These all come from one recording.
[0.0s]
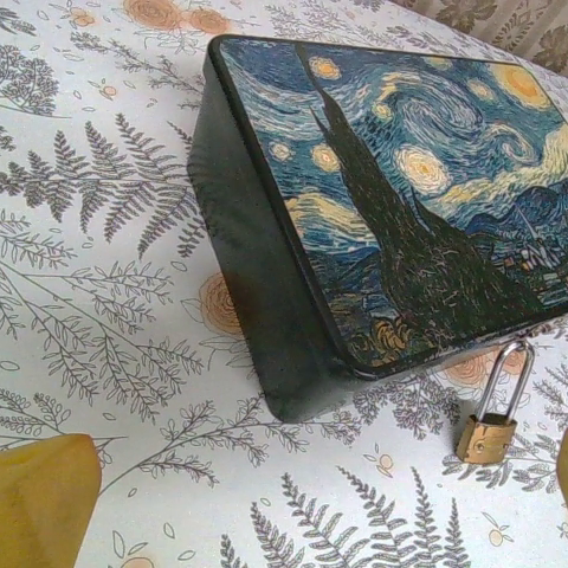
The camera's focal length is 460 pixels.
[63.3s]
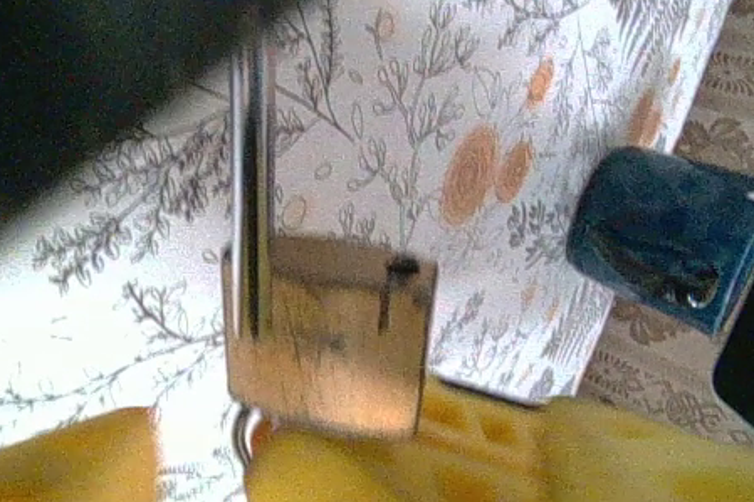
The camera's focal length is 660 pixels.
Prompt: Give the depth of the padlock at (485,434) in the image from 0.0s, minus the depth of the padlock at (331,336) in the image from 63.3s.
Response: 0.159 meters.

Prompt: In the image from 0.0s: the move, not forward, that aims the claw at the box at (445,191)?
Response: 0.060 meters to the right; 0.014 meters up.

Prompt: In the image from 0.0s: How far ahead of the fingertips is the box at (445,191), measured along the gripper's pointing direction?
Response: Approximately 0.157 meters.

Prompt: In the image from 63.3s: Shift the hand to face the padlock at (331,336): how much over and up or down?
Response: 0.002 meters to the left; 0.016 meters up.

